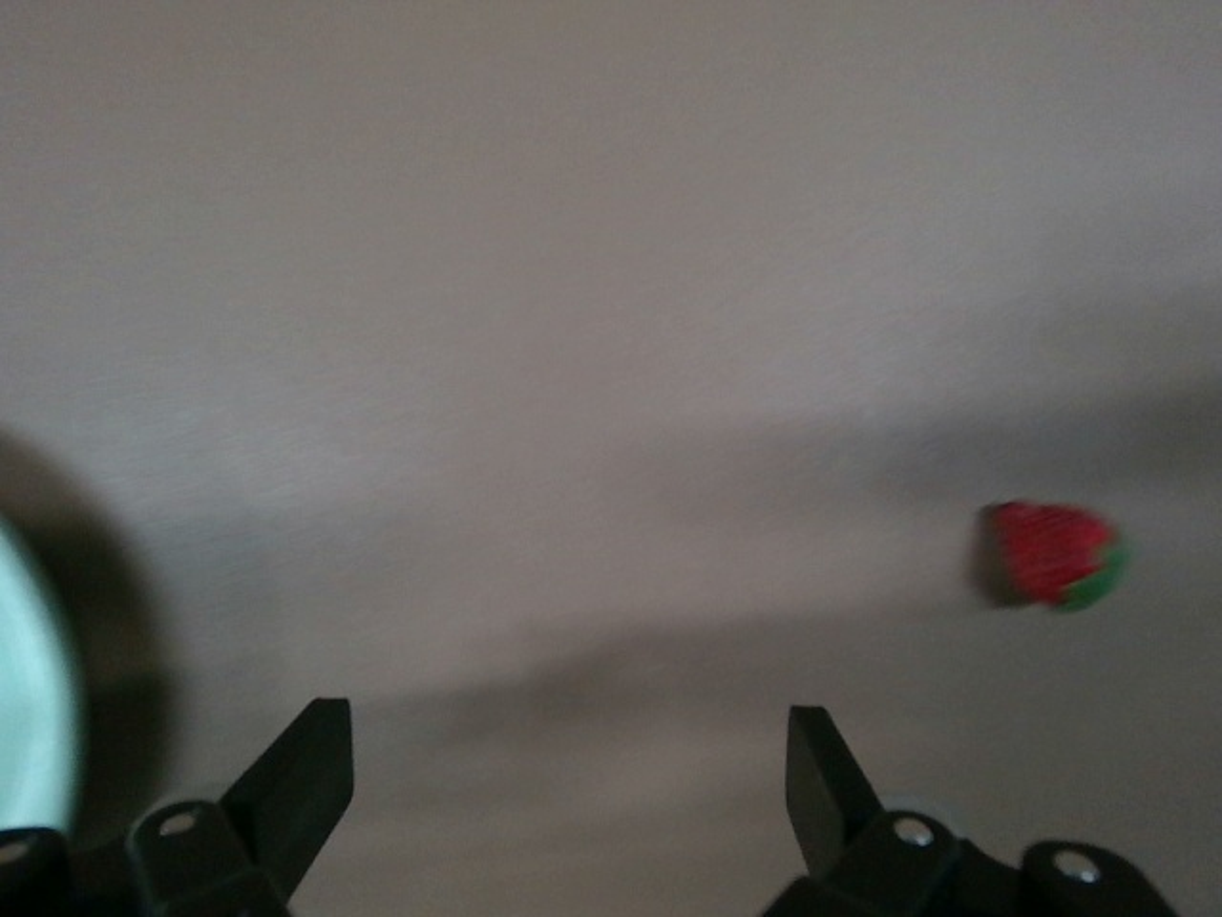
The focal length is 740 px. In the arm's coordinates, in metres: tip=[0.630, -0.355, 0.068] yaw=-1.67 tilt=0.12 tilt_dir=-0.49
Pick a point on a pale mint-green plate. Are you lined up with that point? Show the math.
Pale mint-green plate: at (41, 682)
Going straight down, the gripper lands at: (575, 667)
Gap right in the image ≈ -0.148 m
Gap up in the image ≈ 0.005 m, after correcting for the viewing angle (in raw pixels, the point is below the landing spot)
Image right, in the arm's axes = (cos(yaw), sin(yaw)) = (cos(-1.67), sin(-1.67)) = (-0.099, -0.995)
Image up, in the arm's axes = (-sin(yaw), cos(yaw)) = (0.995, -0.099)
Move = gap right × image right + gap up × image up = -0.148 × (-0.099, -0.995) + 0.005 × (0.995, -0.099) = (0.020, 0.147) m
Goal = tip + move = (0.630, -0.355) + (0.020, 0.147) = (0.650, -0.208) m
Length of the move = √(0.020² + 0.147²) = 0.148 m
Lined up (within 0.02 m)? 0.148 ≥ 0.02, so no
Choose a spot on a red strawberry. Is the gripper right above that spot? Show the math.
Red strawberry: at (1062, 554)
Going straight down, the gripper lands at: (575, 667)
Gap right in the image ≈ 0.144 m
Gap up in the image ≈ 0.035 m
Image right, in the arm's axes = (cos(yaw), sin(yaw)) = (cos(-1.67), sin(-1.67)) = (-0.099, -0.995)
Image up, in the arm's axes = (-sin(yaw), cos(yaw)) = (0.995, -0.099)
Move = gap right × image right + gap up × image up = 0.144 × (-0.099, -0.995) + 0.035 × (0.995, -0.099) = (0.021, -0.147) m
Goal = tip + move = (0.630, -0.355) + (0.021, -0.147) = (0.651, -0.502) m
Length of the move = √(0.021² + (-0.147)²) = 0.148 m
Lined up (within 0.02 m)? 0.148 ≥ 0.02, so no
